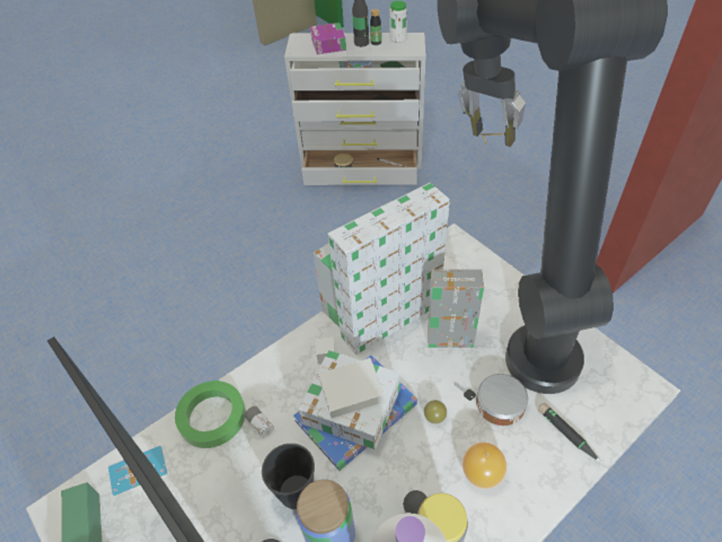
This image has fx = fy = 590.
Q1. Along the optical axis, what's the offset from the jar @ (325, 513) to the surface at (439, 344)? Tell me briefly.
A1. 30.4 centimeters.

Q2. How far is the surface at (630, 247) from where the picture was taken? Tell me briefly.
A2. Maybe 196.0 centimeters.

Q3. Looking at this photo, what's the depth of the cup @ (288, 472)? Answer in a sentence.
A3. The cup @ (288, 472) sits about 94.1 centimeters away.

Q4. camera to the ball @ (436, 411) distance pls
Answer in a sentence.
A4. I'd estimate 97.5 centimeters.

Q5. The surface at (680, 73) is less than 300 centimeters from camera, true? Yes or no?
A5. yes

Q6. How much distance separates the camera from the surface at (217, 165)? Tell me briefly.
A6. Estimated at 272.8 centimeters.

